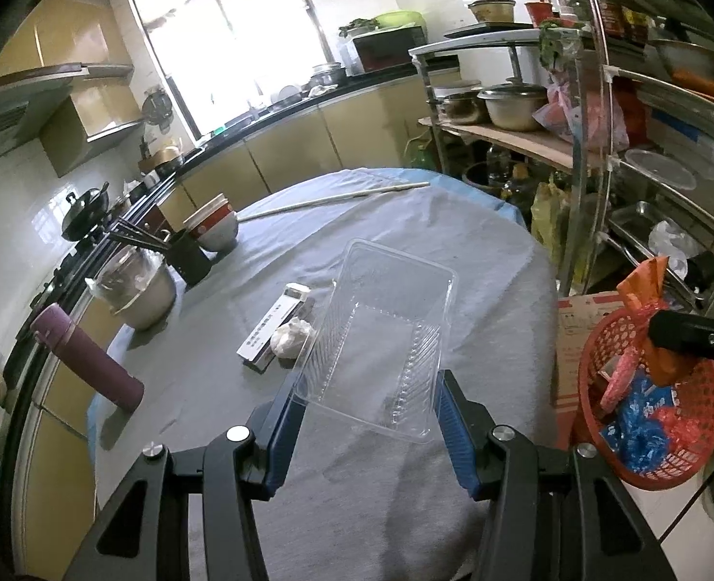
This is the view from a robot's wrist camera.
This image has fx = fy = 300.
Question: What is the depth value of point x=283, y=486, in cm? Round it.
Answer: 22 cm

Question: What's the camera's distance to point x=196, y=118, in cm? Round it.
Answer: 167 cm

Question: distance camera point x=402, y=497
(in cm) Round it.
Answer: 19 cm

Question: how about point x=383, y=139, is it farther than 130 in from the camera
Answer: No

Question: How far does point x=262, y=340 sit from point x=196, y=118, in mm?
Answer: 2152 mm

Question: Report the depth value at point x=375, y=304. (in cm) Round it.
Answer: 17 cm

